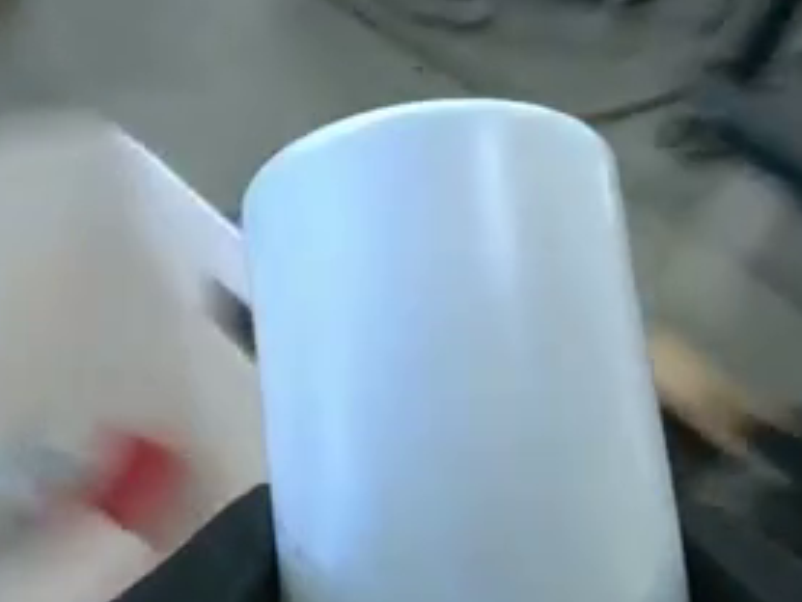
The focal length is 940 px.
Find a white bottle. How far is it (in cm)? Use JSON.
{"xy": [476, 519], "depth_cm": 7.9}
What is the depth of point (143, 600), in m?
0.08
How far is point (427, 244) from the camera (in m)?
0.09
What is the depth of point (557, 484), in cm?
8.1
